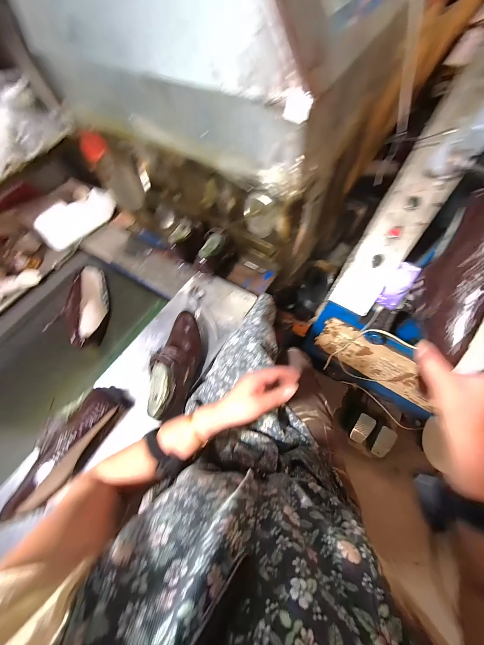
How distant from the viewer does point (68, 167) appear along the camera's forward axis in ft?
2.505

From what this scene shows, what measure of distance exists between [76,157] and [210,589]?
1.032 metres

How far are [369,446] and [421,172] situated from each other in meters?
1.134

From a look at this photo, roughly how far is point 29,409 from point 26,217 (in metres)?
0.698

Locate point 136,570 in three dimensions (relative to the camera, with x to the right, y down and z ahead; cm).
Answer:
(-7.9, 18.5, 17.1)

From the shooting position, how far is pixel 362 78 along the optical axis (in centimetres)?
45.8

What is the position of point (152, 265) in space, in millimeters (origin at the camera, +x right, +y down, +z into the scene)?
(-296, -190, 757)

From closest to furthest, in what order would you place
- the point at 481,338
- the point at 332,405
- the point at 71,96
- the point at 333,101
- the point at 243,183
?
the point at 481,338, the point at 333,101, the point at 243,183, the point at 71,96, the point at 332,405

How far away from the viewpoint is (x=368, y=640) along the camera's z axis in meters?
0.151

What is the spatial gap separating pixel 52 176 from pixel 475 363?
1.251m

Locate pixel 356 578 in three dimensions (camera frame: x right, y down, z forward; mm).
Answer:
(93, 207, 185)

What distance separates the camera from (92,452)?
52.1cm

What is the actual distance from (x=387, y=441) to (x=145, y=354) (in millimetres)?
1187

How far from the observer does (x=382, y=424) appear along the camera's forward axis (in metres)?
1.134

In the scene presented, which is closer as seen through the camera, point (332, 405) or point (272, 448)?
point (272, 448)

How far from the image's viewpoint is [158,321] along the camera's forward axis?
0.662 metres

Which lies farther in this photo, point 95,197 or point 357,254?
point 95,197

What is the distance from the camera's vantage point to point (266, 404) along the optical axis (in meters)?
0.347

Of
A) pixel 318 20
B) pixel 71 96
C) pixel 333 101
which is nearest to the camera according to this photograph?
pixel 318 20

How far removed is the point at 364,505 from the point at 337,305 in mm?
992

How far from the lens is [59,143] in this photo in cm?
66.4

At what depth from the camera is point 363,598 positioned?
173 mm

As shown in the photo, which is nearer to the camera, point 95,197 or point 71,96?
point 71,96
